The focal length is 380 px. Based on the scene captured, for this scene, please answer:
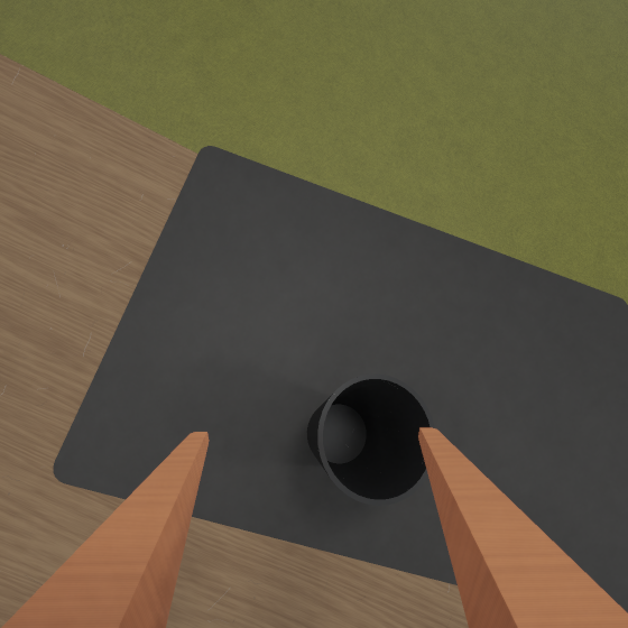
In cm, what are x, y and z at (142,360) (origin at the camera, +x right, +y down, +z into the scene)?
(-13.2, 3.6, 29.4)

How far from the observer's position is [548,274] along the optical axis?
1.306 feet

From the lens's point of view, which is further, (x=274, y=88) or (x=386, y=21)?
(x=386, y=21)

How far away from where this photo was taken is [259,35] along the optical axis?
121.9 cm

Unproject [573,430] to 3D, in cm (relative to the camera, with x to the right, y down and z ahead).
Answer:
(24.1, 10.8, 35.4)

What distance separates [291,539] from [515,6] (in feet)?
6.735

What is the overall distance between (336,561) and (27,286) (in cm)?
31.4

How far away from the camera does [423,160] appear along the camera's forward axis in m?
1.215

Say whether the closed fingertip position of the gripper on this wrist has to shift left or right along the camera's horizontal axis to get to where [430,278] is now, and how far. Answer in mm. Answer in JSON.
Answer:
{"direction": "right", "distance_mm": 112}

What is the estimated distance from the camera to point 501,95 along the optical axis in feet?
4.499

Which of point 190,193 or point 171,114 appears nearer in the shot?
point 190,193

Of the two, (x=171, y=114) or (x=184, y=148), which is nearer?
(x=184, y=148)

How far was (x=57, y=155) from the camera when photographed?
32.6 cm

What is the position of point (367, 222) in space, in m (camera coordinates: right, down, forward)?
(0.052, -0.089, 0.370)

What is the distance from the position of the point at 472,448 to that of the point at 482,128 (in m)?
1.311

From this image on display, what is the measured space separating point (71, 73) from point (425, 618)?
1390 millimetres

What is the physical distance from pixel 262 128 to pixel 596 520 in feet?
3.763

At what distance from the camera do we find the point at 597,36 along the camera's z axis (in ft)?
5.207

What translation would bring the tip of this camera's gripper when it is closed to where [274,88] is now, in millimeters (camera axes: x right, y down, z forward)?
(-123, -734, 1053)

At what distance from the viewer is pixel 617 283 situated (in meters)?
1.240

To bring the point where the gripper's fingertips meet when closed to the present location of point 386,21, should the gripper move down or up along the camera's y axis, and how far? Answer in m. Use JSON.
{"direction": "up", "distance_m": 1.077}

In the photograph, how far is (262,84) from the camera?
116.8cm

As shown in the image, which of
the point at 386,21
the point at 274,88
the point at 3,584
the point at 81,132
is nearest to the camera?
the point at 3,584

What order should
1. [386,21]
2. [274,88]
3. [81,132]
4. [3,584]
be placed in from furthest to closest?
[386,21] → [274,88] → [81,132] → [3,584]

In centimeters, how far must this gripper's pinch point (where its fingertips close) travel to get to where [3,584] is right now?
26.7

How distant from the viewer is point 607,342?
389mm

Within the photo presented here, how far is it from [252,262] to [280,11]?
1.338 meters
